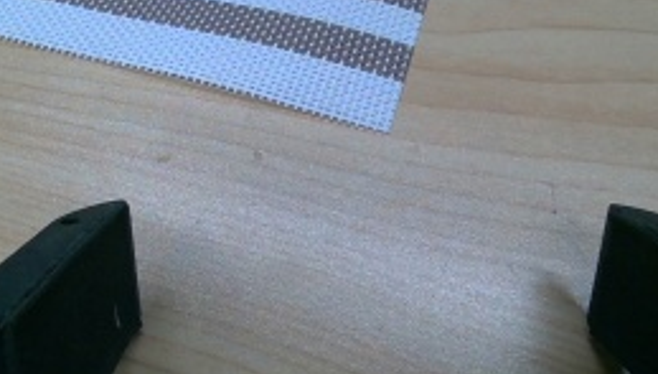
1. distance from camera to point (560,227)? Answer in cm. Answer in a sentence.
I'd say 11.2 cm.
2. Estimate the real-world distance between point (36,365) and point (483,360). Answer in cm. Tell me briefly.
Roughly 7.3 cm in a straight line.
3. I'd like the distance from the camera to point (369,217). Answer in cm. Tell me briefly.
Maybe 11.2 cm.
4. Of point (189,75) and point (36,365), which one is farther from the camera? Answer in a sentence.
I'd go with point (189,75).
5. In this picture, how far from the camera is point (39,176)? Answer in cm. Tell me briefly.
Around 11.5 cm.
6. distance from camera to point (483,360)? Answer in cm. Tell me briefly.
Roughly 9.9 cm.
